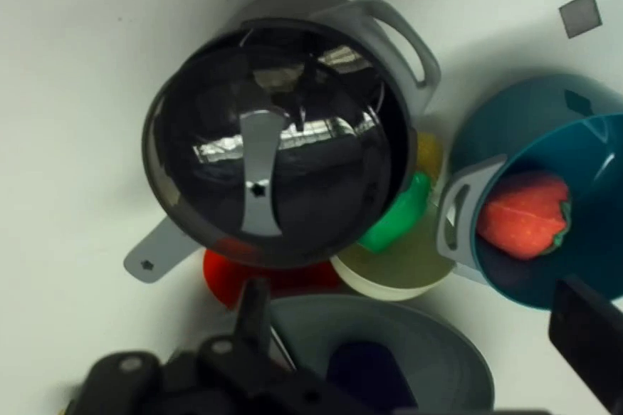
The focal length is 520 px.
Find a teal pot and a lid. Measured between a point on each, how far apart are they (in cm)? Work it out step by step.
Teal pot: pixel (559, 126), depth: about 23.3 cm
Lid: pixel (268, 149), depth: about 21.8 cm
Difference in the image plane: about 12.9 cm
Depth difference = 23.3 - 21.8 = 1.5 cm
Straight-line distance = sqrt(difference in the image plane^2 + depth difference^2) = sqrt(12.9^2 + 1.5^2) = 13.0 cm
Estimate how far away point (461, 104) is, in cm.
30.8
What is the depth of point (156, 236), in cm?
28.9
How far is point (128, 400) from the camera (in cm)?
9.7
